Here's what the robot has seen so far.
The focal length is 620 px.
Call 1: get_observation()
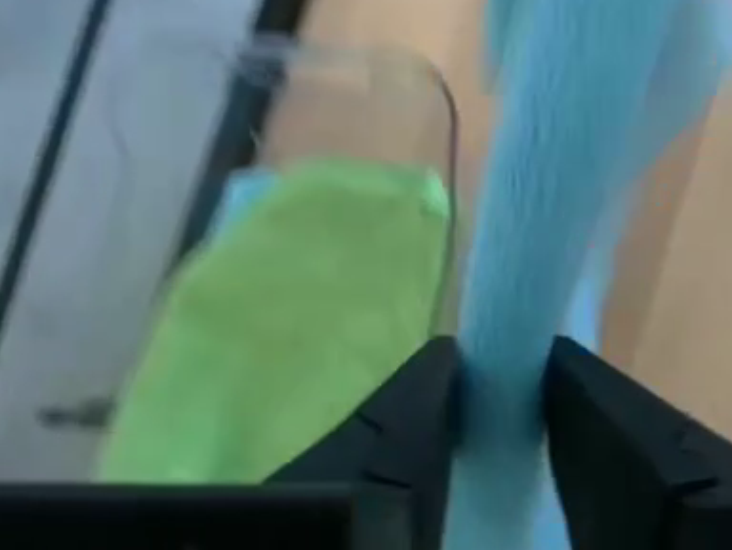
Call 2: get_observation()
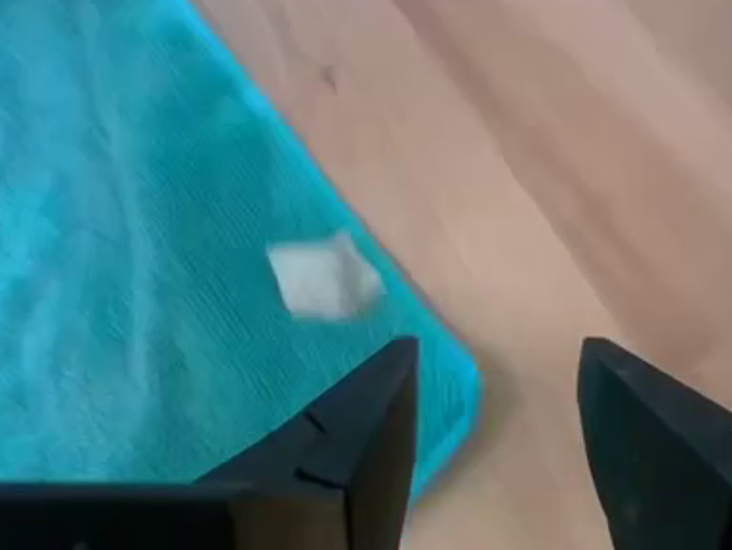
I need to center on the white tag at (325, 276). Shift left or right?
left
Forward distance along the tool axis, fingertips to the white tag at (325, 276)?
0.074 metres
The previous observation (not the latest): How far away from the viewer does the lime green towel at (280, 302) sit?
0.301 metres
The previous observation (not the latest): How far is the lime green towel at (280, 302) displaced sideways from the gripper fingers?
left: 0.092 metres
